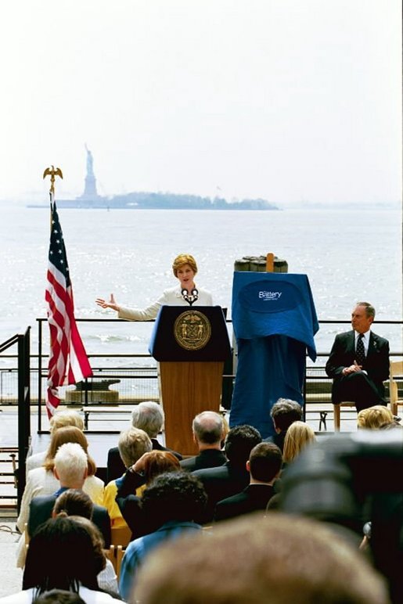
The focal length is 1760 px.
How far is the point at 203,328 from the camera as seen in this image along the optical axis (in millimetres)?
11324

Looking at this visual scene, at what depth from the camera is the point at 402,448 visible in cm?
172

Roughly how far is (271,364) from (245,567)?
10814 millimetres

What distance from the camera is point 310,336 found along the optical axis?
11.8 metres

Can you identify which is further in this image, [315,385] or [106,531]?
[315,385]

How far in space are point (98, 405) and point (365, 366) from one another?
3.55 metres

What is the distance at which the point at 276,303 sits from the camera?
11.8 m

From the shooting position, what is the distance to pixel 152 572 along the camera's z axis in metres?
1.21

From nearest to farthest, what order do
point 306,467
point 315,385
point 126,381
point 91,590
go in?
point 306,467 → point 91,590 → point 315,385 → point 126,381

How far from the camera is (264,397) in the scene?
12.0 meters

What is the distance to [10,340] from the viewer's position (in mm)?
12294

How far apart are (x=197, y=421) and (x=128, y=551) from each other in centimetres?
274

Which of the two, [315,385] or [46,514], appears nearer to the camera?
[46,514]

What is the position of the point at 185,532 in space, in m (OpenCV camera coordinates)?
(-0.05, 0.72, 5.48)

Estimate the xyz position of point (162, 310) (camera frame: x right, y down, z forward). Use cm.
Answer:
(-25, 5, 1128)

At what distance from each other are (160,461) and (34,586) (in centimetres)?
230

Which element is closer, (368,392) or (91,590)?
(91,590)

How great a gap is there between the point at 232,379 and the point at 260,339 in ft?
8.02

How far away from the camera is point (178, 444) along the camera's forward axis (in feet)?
38.1

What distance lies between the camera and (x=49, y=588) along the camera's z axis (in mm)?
4521

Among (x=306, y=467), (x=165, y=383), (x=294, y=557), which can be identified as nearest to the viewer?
(x=294, y=557)

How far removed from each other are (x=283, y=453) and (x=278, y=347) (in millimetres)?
3869

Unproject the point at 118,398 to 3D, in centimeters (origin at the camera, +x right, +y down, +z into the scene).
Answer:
(-125, 146, 2656)
